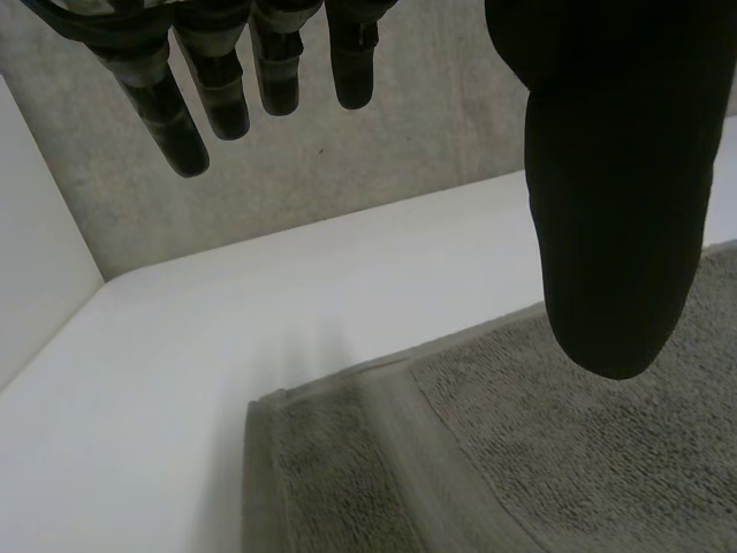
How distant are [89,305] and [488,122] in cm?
60.9

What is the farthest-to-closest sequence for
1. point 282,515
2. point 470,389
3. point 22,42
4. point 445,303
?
1. point 22,42
2. point 445,303
3. point 470,389
4. point 282,515

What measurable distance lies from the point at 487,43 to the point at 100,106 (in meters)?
0.535

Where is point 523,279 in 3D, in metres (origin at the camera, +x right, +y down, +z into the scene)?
(0.130, -0.001, 0.383)

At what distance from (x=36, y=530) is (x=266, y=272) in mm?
326

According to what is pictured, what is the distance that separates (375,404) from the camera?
275 millimetres

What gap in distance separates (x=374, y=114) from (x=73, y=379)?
493 millimetres

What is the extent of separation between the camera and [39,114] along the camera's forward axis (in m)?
0.578

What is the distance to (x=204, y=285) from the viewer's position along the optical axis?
0.534m

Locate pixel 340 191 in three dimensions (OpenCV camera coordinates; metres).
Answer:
(-0.044, -0.133, 0.682)

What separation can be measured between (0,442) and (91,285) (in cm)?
32.5

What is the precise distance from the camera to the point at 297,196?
2.210 ft

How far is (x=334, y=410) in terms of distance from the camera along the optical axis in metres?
0.276

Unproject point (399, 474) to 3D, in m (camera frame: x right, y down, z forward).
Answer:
(0.015, 0.097, 0.225)

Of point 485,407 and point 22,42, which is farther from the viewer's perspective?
point 22,42

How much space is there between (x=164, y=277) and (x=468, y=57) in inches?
20.56

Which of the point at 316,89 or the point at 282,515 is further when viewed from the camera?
the point at 316,89

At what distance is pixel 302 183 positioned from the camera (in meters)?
0.668

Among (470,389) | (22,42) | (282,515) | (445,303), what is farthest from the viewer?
(22,42)

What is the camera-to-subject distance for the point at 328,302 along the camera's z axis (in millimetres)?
417

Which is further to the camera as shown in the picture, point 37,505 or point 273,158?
point 273,158

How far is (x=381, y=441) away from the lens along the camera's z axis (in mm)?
246

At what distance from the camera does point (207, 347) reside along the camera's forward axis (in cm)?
38.5
